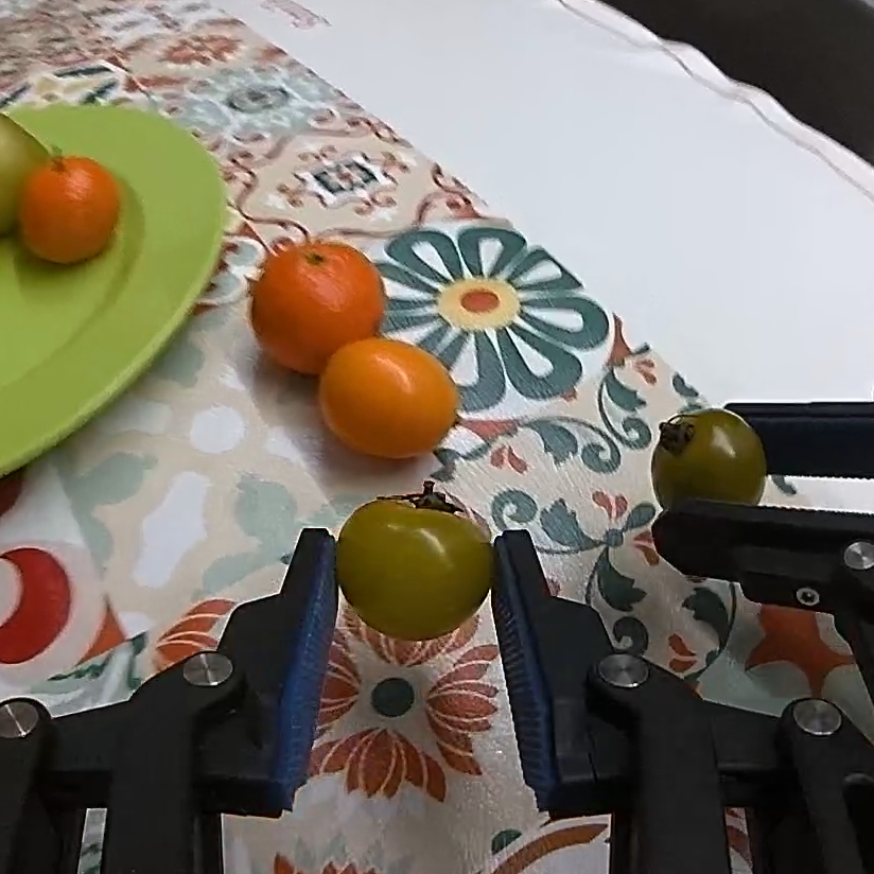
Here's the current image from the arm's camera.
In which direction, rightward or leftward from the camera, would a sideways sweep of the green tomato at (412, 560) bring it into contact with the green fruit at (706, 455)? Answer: Rightward
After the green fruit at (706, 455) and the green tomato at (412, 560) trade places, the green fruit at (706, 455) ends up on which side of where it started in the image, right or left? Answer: Left
